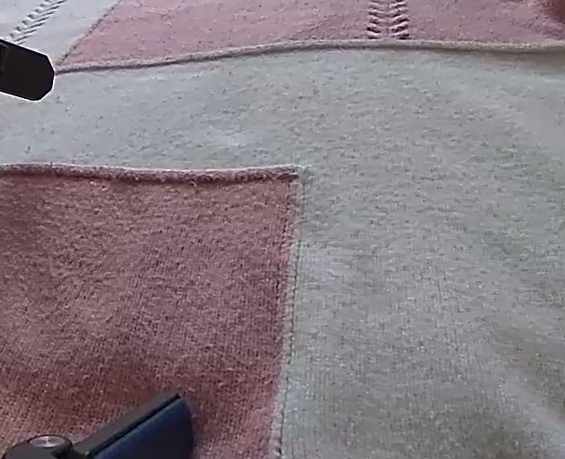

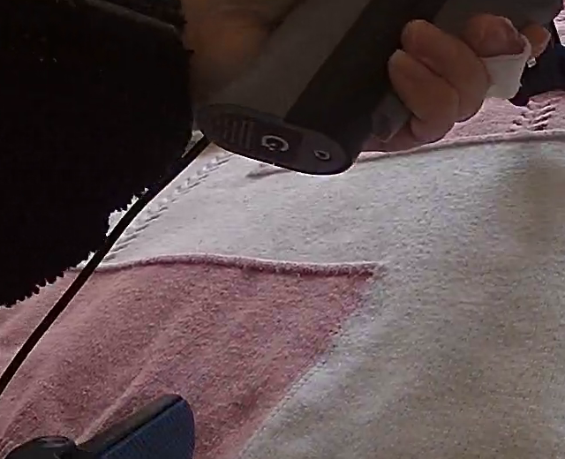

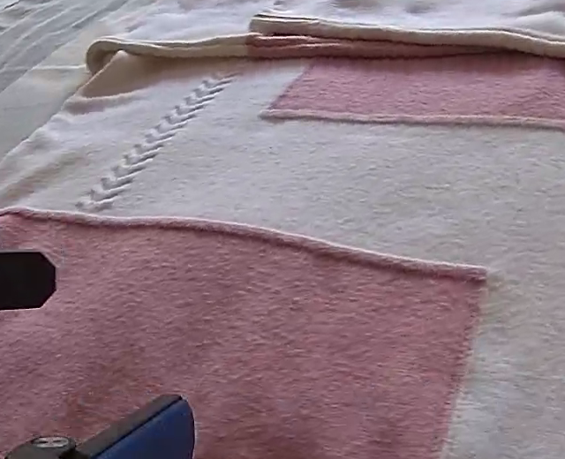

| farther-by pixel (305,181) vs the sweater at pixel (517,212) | 5 centimetres |
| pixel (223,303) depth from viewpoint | 25 centimetres |
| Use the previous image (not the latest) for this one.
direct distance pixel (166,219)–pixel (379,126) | 23 centimetres |
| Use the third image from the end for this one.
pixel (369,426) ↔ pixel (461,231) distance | 8 centimetres |
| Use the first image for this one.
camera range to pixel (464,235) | 19 centimetres |
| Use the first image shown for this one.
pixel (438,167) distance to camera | 22 centimetres |
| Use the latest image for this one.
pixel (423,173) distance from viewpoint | 29 centimetres |
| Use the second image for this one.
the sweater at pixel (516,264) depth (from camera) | 22 centimetres |
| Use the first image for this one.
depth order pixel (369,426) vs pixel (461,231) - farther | pixel (461,231) |
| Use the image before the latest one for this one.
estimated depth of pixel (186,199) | 42 centimetres |
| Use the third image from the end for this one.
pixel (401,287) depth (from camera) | 18 centimetres |
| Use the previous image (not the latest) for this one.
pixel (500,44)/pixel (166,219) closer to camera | pixel (500,44) |
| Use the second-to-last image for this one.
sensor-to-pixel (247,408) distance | 22 centimetres |
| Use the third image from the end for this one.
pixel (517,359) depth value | 15 centimetres |
